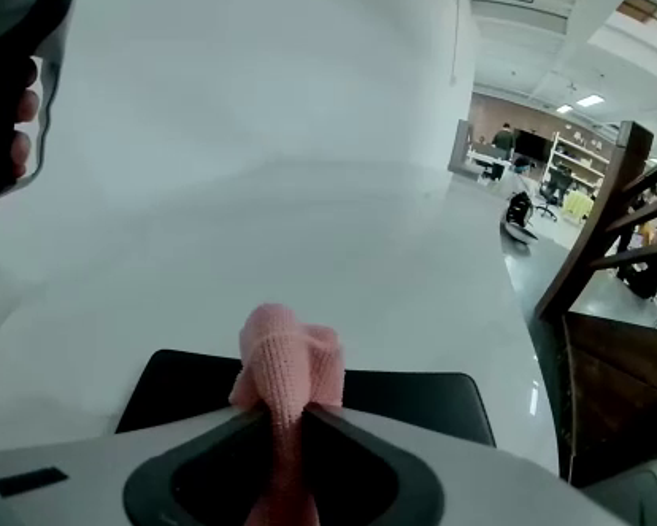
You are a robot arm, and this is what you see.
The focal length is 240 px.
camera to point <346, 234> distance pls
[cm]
32.7 cm.
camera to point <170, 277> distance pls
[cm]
21.5 cm.
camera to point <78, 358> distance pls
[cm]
12.2 cm.
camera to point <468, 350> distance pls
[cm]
18.9 cm.
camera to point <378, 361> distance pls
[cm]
17.0 cm.
